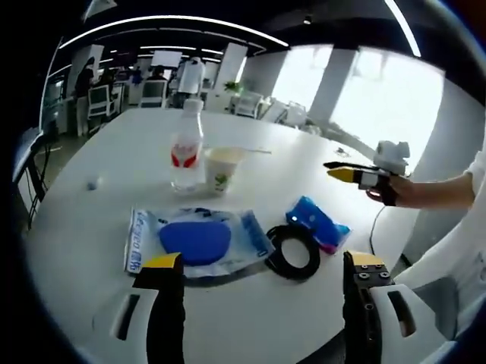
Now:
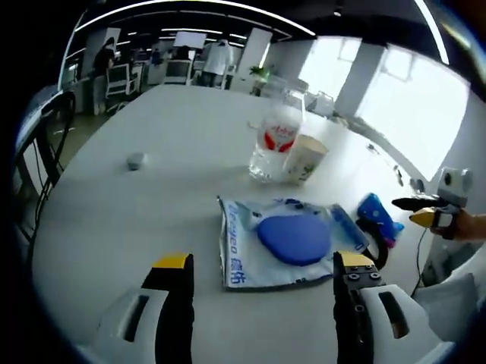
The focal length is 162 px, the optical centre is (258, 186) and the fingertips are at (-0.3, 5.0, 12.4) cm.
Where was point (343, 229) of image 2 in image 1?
[249, 235]
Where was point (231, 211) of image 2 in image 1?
[141, 218]
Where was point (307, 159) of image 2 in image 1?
[217, 171]
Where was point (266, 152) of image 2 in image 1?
[174, 169]
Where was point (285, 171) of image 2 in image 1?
[205, 183]
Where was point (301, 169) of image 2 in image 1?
[213, 180]
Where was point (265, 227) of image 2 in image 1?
[164, 232]
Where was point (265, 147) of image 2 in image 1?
[173, 164]
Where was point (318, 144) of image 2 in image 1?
[238, 155]
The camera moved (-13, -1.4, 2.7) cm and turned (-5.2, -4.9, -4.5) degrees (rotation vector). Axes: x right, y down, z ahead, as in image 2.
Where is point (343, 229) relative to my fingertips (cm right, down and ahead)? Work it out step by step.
Same point in image 1: (249, 235)
Lens distortion: too large to triangulate
Depth by eye ≈ 22.3 cm
Right of the camera ≈ 13.4 cm
Down from the camera ≈ 6.7 cm
Offset = (right, down, depth) − fingertips = (13.4, 6.7, 22.3) − (-0.3, 5.0, 12.4) = (13.7, 1.7, 9.9) cm
Between the fingers? no
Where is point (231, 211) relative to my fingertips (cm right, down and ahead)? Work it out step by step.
Same point in image 1: (141, 218)
Lens distortion: too large to triangulate
Depth by eye ≈ 18.1 cm
Right of the camera = (x − centre x) × depth / focal length = (231 − 258) × 18.1 / 162 = -3.0 cm
Down from the camera = (y − centre y) × depth / focal length = (211 − 186) × 18.1 / 162 = 2.8 cm
Offset = (right, down, depth) − fingertips = (-3.0, 2.8, 18.1) − (-0.3, 5.0, 12.4) = (-2.7, -2.2, 5.7) cm
Between the fingers? no
